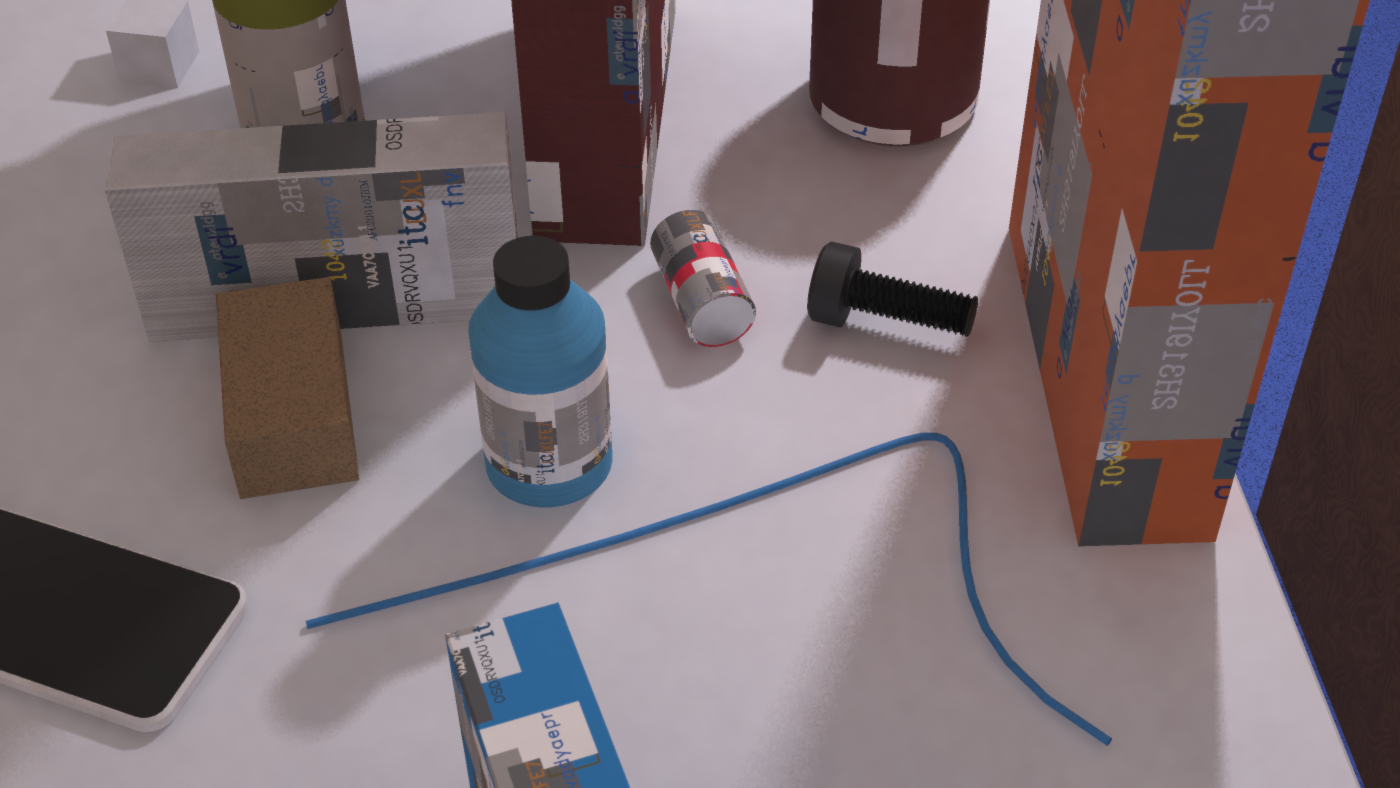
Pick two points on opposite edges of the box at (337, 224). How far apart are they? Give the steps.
Real size: about 17.5 cm
Endpoints: (119, 239), (515, 213)
Apparent size = sqrt((515 - 119)^2 + (239 - 213)^2) = 397 px
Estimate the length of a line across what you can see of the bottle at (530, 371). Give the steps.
Real size: about 5.5 cm
Endpoints: (474, 377), (607, 365)
Apparent size = sqrt((607 - 474)^2 + (377 - 365)^2) = 134 px
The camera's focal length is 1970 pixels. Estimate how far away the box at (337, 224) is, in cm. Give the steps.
Depth = focal length * real size / apparent size = 1970 * 17.5 / 397 = 86.8 cm
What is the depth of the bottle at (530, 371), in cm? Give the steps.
Depth = focal length * real size / apparent size = 1970 * 5.5 / 134 = 80.9 cm
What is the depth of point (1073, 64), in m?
0.806
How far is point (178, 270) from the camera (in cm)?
88.4
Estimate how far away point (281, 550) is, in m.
0.828
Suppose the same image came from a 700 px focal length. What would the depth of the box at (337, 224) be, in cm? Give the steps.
Depth = focal length * real size / apparent size = 700 * 17.5 / 397 = 30.9 cm
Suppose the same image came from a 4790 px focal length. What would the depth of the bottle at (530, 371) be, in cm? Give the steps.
Depth = focal length * real size / apparent size = 4790 * 5.5 / 134 = 196.6 cm
